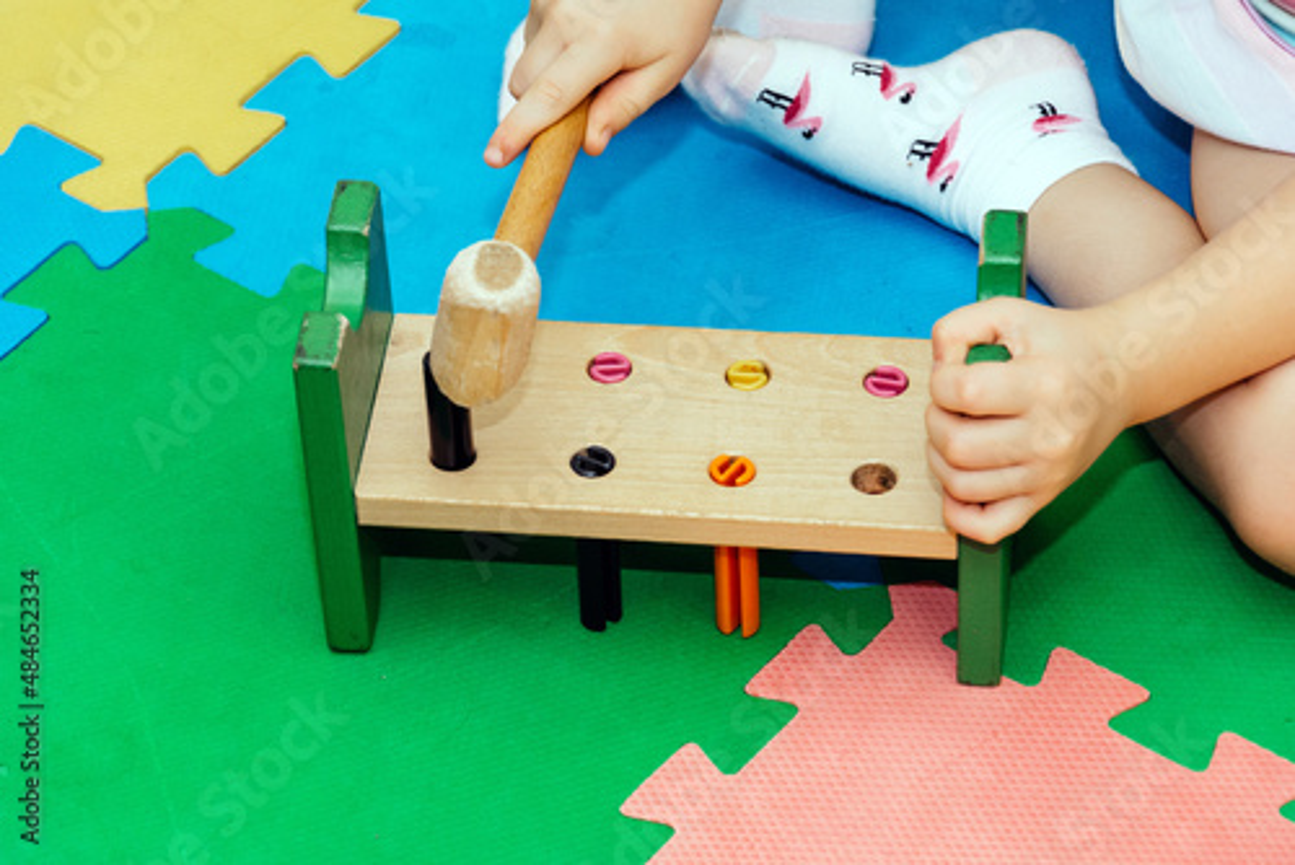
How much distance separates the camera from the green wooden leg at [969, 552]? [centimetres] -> 88.1 centimetres.
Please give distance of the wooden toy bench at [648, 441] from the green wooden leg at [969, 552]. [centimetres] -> 10.8 centimetres.
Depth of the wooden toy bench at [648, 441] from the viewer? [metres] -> 0.913 metres.
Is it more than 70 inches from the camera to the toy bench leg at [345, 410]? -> No.
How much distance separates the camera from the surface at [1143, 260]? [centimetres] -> 100.4 centimetres.
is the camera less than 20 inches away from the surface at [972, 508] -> No.
